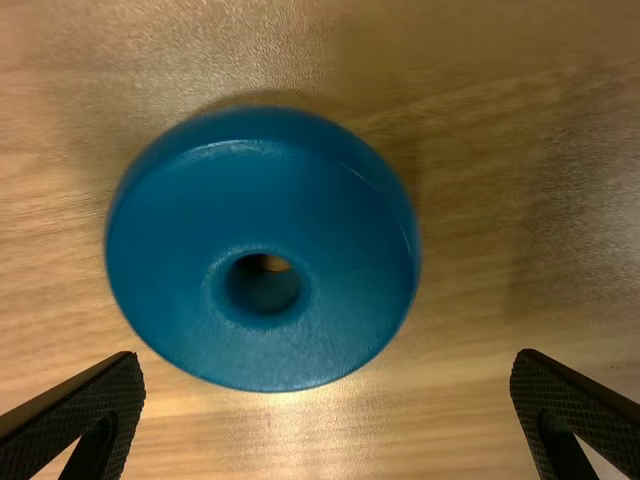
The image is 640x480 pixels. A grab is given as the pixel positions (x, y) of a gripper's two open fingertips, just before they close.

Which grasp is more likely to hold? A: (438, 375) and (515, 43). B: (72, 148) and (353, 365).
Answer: B

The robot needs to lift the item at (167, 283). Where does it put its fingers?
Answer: [[74, 205], [441, 279]]

